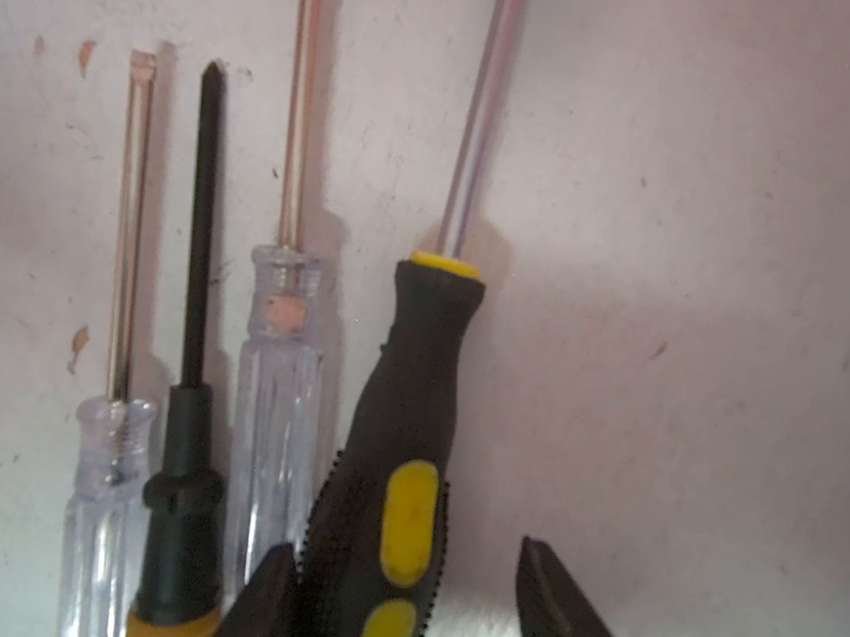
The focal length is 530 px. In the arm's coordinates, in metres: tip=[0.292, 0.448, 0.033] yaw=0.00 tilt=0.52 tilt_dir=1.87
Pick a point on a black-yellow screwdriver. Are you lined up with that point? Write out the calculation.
Black-yellow screwdriver: pixel (375, 537)
Where the gripper would land: (394, 573)
Error right in the picture ≈ -0.003 m
Error up in the picture ≈ 0.007 m
Picture right, in the arm's axes = (cos(yaw), sin(yaw)) = (cos(0.00), sin(0.00)) = (1.000, 0.000)
Picture up, in the arm's axes = (-sin(yaw), cos(yaw)) = (0.000, 1.000)
Move = error right × picture right + error up × picture up = -0.003 × (1.000, 0.000) + 0.007 × (0.000, 1.000) = (-0.003, 0.007) m
Goal = tip + move = (0.292, 0.448) + (-0.003, 0.007) = (0.289, 0.455) m
Length of the move = √((-0.003)² + 0.007²) = 0.008 m
Lined up (within 0.02 m)? 0.008 < 0.02, so yes
